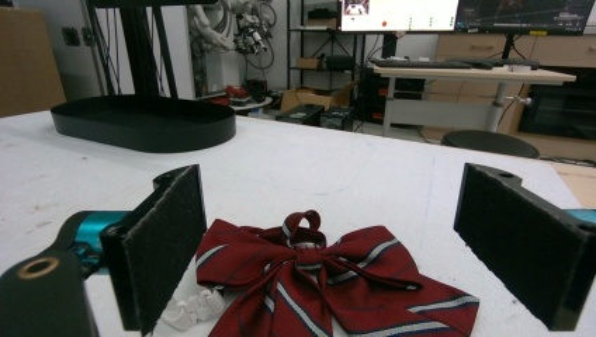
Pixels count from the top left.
Which is nearest the camera out of the spot at pixel (219, 164) and the spot at pixel (115, 263)? Return JSON.
=> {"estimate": "spot at pixel (115, 263)"}
Okay, the spot at pixel (463, 70) versus the spot at pixel (28, 28): which one's closer to the camera? Return JSON.
=> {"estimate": "spot at pixel (463, 70)"}
How far into the scene is the spot at pixel (318, 177), counting from the camera, in millimeters? Return JSON.
=> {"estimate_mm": 314}
I need to know: is the spot at pixel (182, 93) nearer the camera than the spot at pixel (155, 170) is? Return JSON.
=> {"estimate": false}
What is the Euclidean distance between the spot at pixel (318, 177) and the spot at pixel (463, 70), in millimeters? Return JSON.
=> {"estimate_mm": 1329}
If you measured straight from the spot at pixel (28, 28) to the spot at pixel (182, 93) with a ruler, what would you get, in millimeters? Return JSON.
=> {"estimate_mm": 1058}
